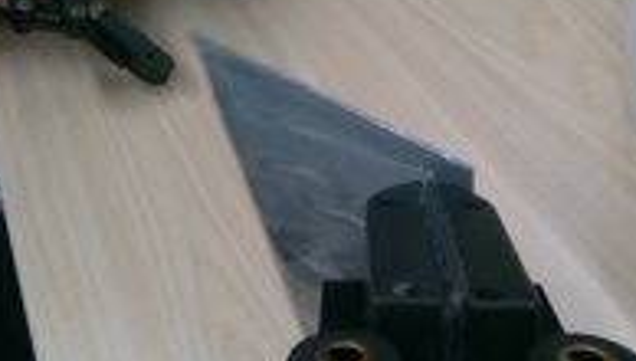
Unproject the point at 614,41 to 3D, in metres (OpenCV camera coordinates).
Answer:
(0.130, -0.061, 0.305)

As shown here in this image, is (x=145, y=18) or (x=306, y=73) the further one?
(x=145, y=18)

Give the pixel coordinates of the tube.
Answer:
[316, 165]

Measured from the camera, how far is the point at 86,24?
333 mm

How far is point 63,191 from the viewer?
321mm

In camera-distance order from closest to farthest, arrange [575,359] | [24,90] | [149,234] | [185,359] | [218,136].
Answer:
[575,359], [185,359], [149,234], [218,136], [24,90]

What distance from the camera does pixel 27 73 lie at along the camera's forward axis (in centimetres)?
38.4

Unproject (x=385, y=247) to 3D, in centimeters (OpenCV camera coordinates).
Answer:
(0.8, 0.8, 8.9)

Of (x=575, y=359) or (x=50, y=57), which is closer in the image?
(x=575, y=359)

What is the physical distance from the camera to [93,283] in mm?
285

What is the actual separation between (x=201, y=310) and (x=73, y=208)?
0.285ft

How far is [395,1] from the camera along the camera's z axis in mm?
357

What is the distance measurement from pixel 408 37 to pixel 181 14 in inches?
5.09

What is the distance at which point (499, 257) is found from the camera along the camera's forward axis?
3.33 inches

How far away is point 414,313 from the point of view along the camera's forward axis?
7.6 centimetres

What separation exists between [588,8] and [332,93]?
0.124 m

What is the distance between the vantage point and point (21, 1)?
0.321 meters
